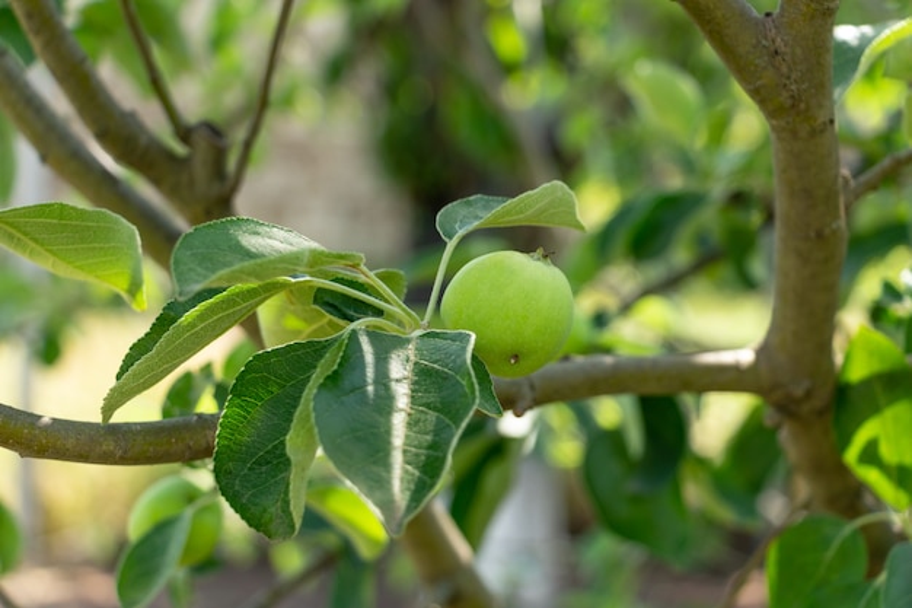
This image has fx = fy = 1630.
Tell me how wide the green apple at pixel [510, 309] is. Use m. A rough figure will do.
0.04
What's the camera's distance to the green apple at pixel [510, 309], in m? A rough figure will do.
0.60
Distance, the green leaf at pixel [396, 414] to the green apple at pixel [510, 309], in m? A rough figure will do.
0.08
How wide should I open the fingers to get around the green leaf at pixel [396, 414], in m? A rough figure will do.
0.05
